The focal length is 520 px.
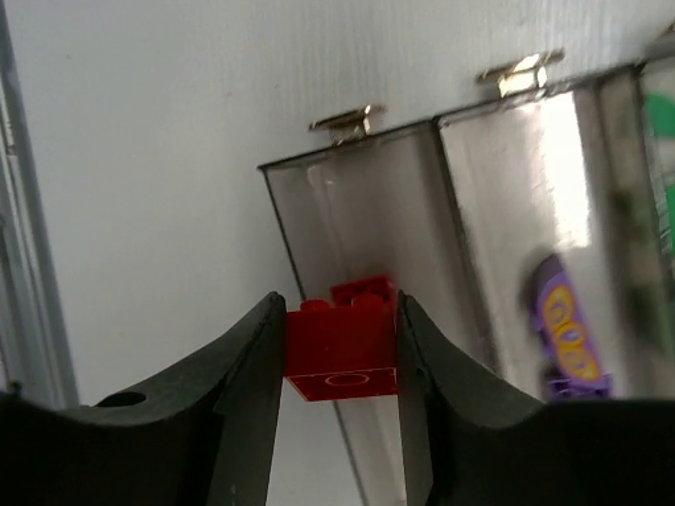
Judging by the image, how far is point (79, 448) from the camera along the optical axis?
1.85 inches

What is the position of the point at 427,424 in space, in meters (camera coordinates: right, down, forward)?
(0.014, 0.027, 0.082)

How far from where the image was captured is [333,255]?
296mm

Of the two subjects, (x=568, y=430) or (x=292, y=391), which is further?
(x=292, y=391)

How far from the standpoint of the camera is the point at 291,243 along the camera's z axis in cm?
25.1

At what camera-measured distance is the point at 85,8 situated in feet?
0.986

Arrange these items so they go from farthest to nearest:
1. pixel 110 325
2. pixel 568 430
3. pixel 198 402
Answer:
pixel 110 325 → pixel 198 402 → pixel 568 430

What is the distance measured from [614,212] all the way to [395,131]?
12.0 cm

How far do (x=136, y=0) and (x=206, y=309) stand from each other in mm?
181

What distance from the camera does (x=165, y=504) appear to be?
6.2 centimetres

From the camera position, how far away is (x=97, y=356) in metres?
0.347

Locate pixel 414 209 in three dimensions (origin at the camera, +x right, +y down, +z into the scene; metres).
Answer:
(0.042, -0.024, 0.281)

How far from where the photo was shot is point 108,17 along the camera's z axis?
29.8 cm

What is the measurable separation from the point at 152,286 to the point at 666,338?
0.283 m

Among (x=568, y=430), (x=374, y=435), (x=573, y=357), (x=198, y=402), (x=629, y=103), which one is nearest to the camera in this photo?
(x=568, y=430)

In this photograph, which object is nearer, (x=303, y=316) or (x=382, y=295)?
(x=303, y=316)

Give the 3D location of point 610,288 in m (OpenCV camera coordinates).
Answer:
(0.145, 0.019, 0.266)

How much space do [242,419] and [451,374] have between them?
3.8cm

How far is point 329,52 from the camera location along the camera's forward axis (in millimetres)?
274

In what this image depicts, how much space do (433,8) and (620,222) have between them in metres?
0.145

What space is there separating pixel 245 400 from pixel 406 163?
20.4cm

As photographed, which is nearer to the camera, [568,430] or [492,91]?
[568,430]

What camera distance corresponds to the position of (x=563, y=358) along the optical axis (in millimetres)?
246
